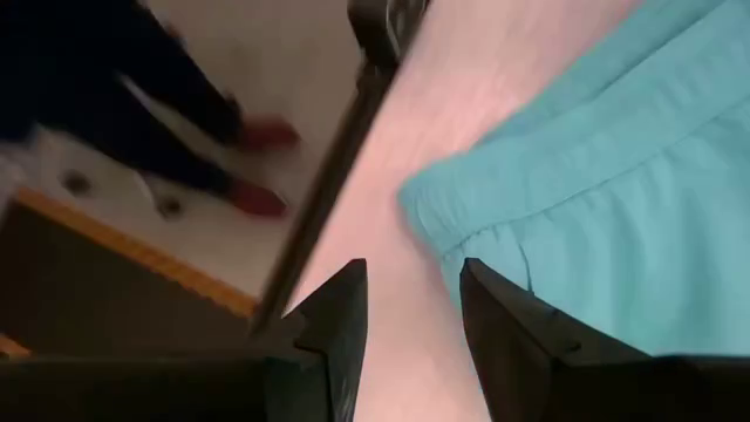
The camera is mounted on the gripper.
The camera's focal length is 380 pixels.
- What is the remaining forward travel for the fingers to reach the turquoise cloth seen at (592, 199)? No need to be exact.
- Approx. 11 cm.
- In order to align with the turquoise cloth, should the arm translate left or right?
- Right, that's it.
